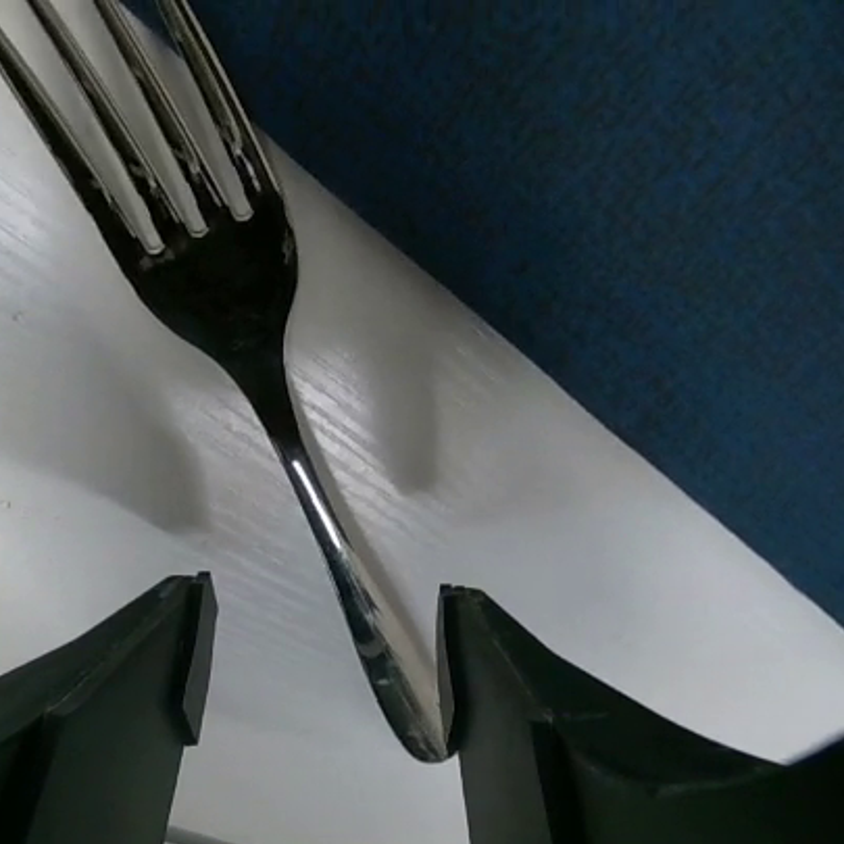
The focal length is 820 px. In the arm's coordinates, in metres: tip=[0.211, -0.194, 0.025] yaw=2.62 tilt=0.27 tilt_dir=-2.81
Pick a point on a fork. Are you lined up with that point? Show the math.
Fork: pixel (215, 280)
Spot straight below the gripper: (307, 543)
Offset right in the image ~ -0.013 m
Offset up in the image ~ 0.056 m
Image right, in the arm's axes = (cos(yaw), sin(yaw)) = (cos(2.62), sin(2.62)) = (-0.867, 0.498)
Image up, in the arm's axes = (-sin(yaw), cos(yaw)) = (-0.498, -0.867)
Move = offset right * image right + offset up * image up = -0.013 * (-0.867, 0.498) + 0.056 * (-0.498, -0.867) = (-0.017, -0.055) m
Goal = tip + move = (0.211, -0.194) + (-0.017, -0.055) = (0.194, -0.249) m
Distance to move = sqrt((-0.017)**2 + (-0.055)**2) = 0.058 m
Lined up (within 0.02 m)? 0.058 >= 0.02, so no
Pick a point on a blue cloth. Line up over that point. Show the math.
Blue cloth: pixel (734, 217)
Spot straight below the gripper: (307, 543)
Offset right in the image ~ 0.068 m
Offset up in the image ~ 0.062 m
Image right, in the arm's axes = (cos(yaw), sin(yaw)) = (cos(2.62), sin(2.62)) = (-0.867, 0.498)
Image up, in the arm's axes = (-sin(yaw), cos(yaw)) = (-0.498, -0.867)
Move = offset right * image right + offset up * image up = 0.068 * (-0.867, 0.498) + 0.062 * (-0.498, -0.867) = (-0.090, -0.020) m
Goal = tip + move = (0.211, -0.194) + (-0.090, -0.020) = (0.121, -0.214) m
Distance to move = sqrt((-0.090)**2 + (-0.020)**2) = 0.092 m
Lined up before moving (within 0.02 m)? 0.092 >= 0.02, so no
